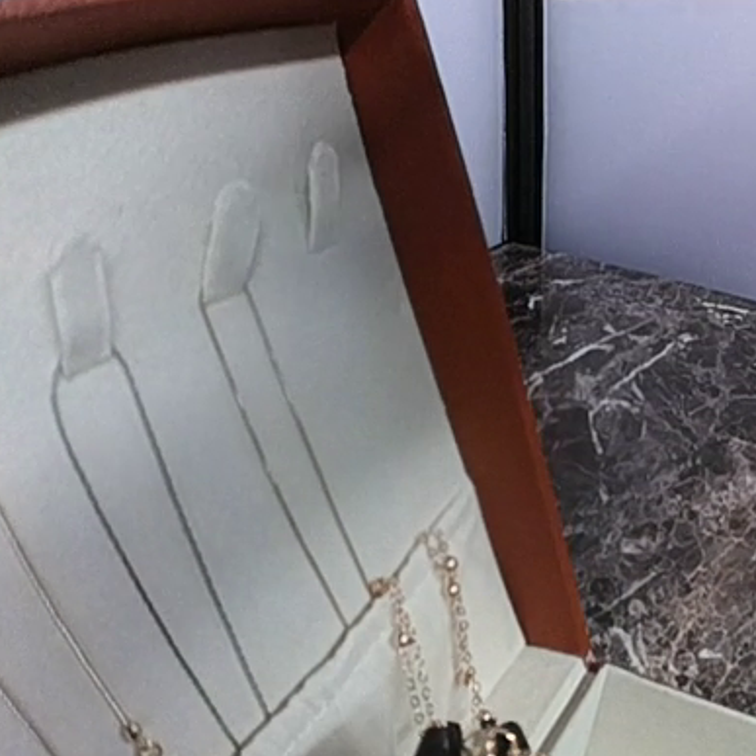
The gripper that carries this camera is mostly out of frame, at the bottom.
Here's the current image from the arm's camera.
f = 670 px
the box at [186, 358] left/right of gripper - left
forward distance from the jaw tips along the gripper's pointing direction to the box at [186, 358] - 0.029 meters
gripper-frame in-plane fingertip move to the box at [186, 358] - 0.044 meters left, 0.053 meters up
